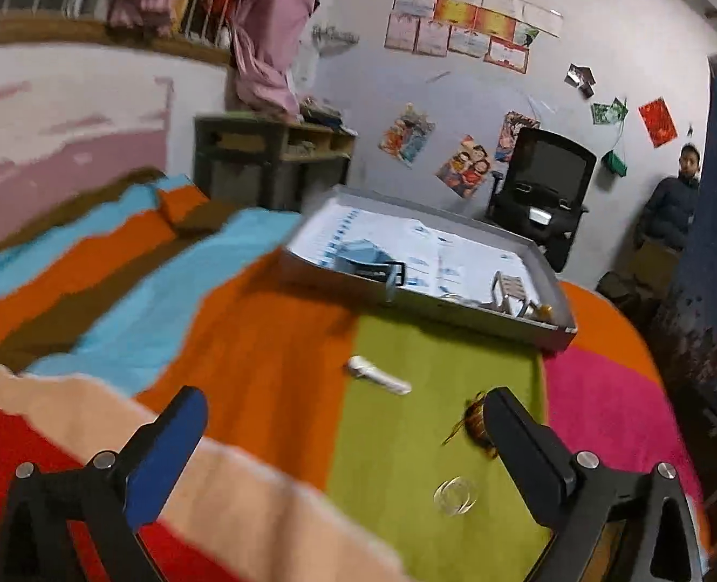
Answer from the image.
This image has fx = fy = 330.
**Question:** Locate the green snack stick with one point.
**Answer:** No green snack stick visible

**Question:** does the surface at (395, 371) sit closer to the lens than the surface at (439, 49) does
**Answer:** Yes

**Question:** Locate the grey tray and estimate the distance from the camera (cm).
**Answer:** (406, 299), 33 centimetres

**Question:** closest to cam between the surface at (112, 119) and the surface at (390, 49)?
**Answer:** The surface at (112, 119)

**Question:** Locate a white stick with one point.
**Answer:** (377, 375)

